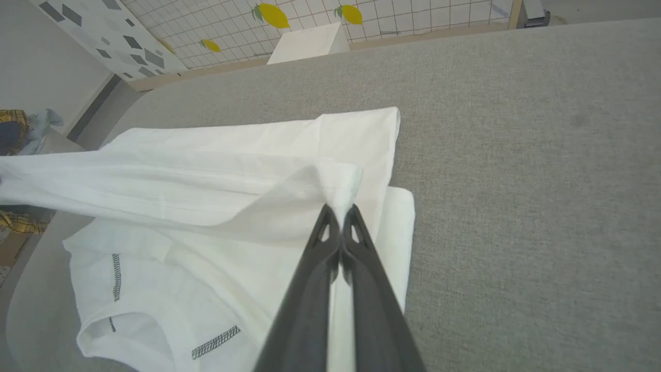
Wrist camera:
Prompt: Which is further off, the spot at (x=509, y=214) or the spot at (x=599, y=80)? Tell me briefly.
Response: That would be the spot at (x=599, y=80).

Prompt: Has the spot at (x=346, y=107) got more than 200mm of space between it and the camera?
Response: Yes.

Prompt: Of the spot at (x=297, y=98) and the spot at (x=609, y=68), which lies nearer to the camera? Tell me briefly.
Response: The spot at (x=609, y=68) is nearer.

